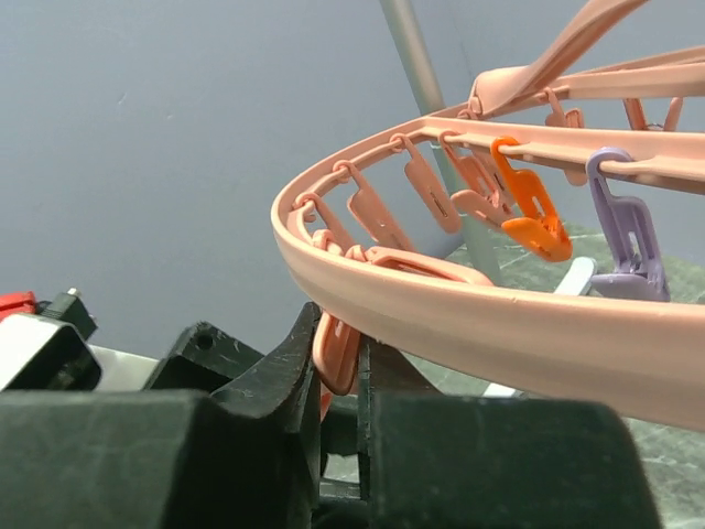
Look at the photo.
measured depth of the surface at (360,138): 0.641 metres.
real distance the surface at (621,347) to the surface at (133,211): 0.567 metres.
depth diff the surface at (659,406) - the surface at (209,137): -0.472 metres.
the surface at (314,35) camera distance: 0.560 metres.
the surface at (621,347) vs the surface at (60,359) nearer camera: The surface at (621,347).
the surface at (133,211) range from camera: 0.530 metres.
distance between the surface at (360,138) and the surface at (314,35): 0.150 metres.
